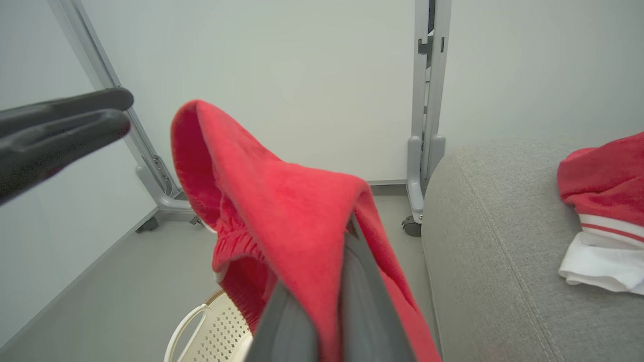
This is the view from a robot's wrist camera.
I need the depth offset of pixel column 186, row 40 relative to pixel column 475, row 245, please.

40.7 centimetres

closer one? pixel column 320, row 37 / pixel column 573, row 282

pixel column 573, row 282

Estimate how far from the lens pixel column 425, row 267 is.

62.3 centimetres

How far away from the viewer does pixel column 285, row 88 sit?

74.0 centimetres

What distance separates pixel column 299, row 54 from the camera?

68.2 centimetres

